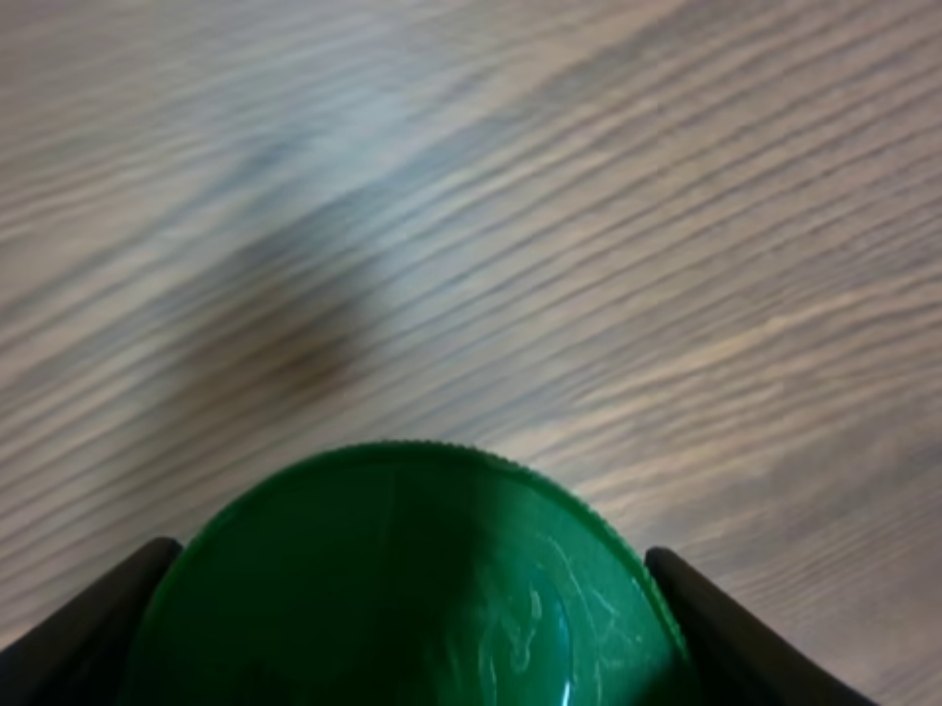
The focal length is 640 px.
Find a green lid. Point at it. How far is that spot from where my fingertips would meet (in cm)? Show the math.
Where the fingertips would meet: pixel (402, 580), depth ≈ 9.5 cm
Green lid: pixel (409, 577), depth ≈ 7.2 cm
Forward = object depth - fingertip depth = 7.2 - 9.5 = -2.3 cm
Right of the fingertips ≈ 0.1 cm
Down from the fingertips ≈ -0.9 cm
Distance = √(forward² + right² + down²) = √((-2.3)² + 0.1² + (-0.9)²) = 2.5 cm
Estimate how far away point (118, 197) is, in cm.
20.2
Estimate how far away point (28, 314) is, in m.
0.203
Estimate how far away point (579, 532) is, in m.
0.074
